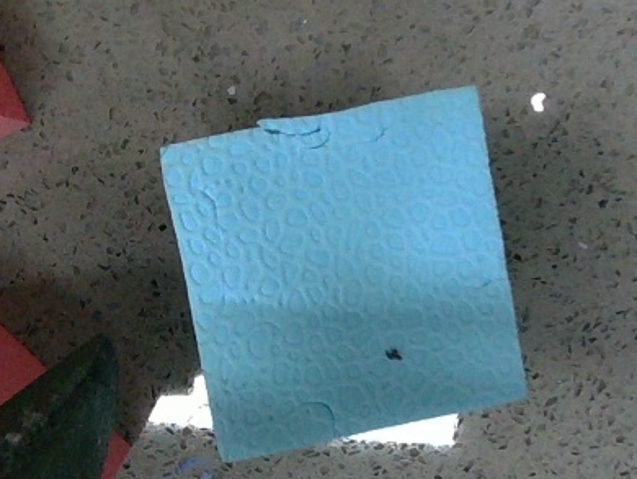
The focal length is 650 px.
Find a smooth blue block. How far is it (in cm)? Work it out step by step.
Pixel: (345, 267)
Opposite edges: (316, 117), (379, 428)
Size in pixels = sqrt((379 - 316)^2 + (428 - 117)^2) = 317 px
True size: about 5.6 cm
Depth = focal length * true size / size in pixels = 650 * 5.6 / 317 = 11.5 cm
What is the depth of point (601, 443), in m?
0.186
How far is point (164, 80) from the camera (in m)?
0.172
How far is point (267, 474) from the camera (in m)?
0.177
